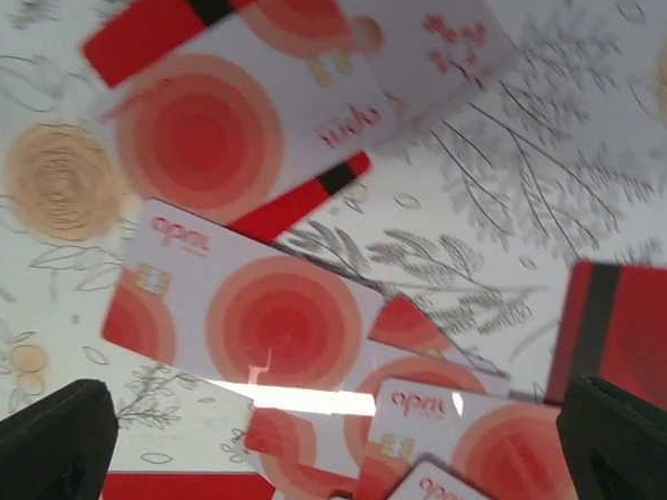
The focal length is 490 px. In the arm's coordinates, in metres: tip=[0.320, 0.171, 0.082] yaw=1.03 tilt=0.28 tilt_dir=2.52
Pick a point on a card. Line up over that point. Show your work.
Card: at (640, 308)
Where the gripper would land: (340, 297)
Error right in the image ≈ 0.105 m
Error up in the image ≈ -0.007 m
Image right, in the arm's axes = (cos(yaw), sin(yaw)) = (cos(1.03), sin(1.03)) = (0.515, 0.857)
Image up, in the arm's axes = (-sin(yaw), cos(yaw)) = (-0.857, 0.515)
Move = error right × image right + error up × image up = 0.105 × (0.515, 0.857) + (-0.007) × (-0.857, 0.515) = (0.060, 0.086) m
New position = tip + move = (0.320, 0.171) + (0.060, 0.086) = (0.380, 0.257) m
Length of the move = √(0.060² + 0.086²) = 0.105 m
Lined up before the move (within 0.02 m)? 0.105 ≥ 0.02, so no
